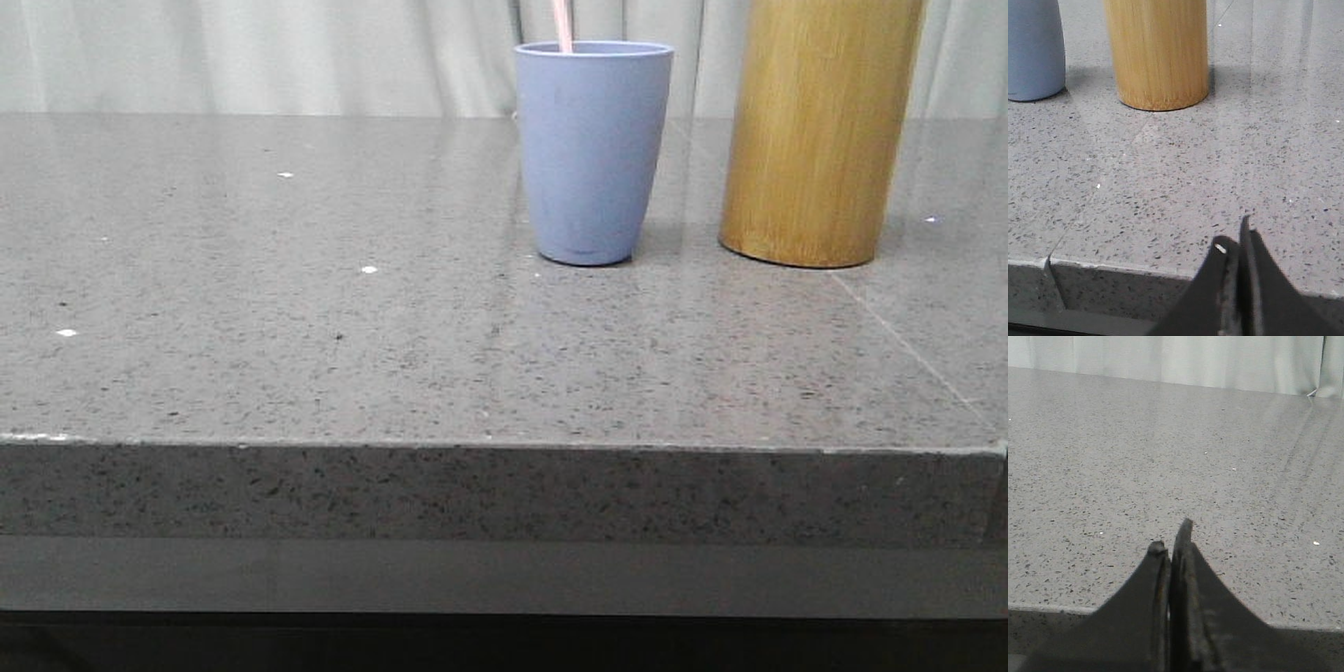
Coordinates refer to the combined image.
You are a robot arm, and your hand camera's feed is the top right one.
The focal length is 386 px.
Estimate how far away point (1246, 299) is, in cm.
8.9
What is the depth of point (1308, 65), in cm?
40.7
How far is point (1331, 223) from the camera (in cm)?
20.6
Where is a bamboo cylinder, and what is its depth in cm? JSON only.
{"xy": [1154, 42], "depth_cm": 28.6}
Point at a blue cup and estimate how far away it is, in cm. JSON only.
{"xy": [1022, 37], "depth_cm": 30.0}
